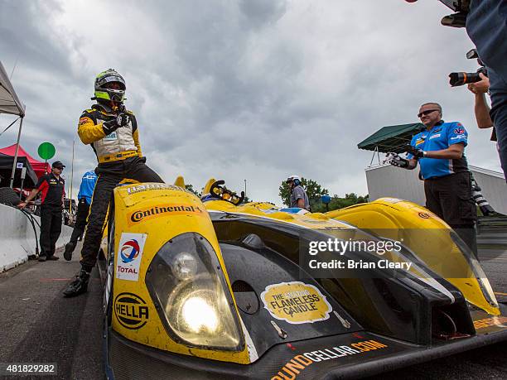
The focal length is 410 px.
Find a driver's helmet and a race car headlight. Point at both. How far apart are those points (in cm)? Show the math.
Driver's helmet: at (109, 92), depth ≈ 349.0 cm
Race car headlight: at (193, 295), depth ≈ 161.1 cm
Offset across the image ≈ 158.7 cm
Depth offset = 349.0 − 161.1 = 187.9 cm
Straight-line distance = √(offset across the image² + depth offset²) = √(158.7² + 187.9²) = 246.0 cm
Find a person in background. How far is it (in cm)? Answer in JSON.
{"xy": [444, 170], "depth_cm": 358.4}
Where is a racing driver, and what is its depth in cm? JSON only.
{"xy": [112, 161], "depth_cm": 337.6}
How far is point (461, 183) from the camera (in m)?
3.533
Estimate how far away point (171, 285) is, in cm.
162.9
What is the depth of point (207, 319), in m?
1.581
